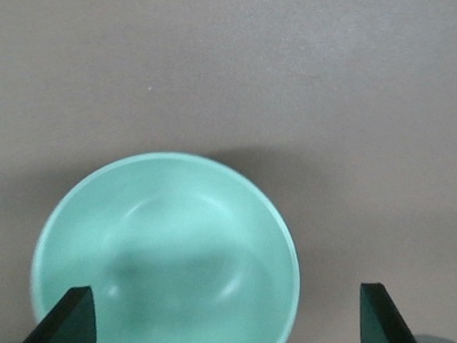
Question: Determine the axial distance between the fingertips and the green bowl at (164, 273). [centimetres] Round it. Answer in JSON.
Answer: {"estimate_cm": 10}

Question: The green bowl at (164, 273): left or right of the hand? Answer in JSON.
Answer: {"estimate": "left"}

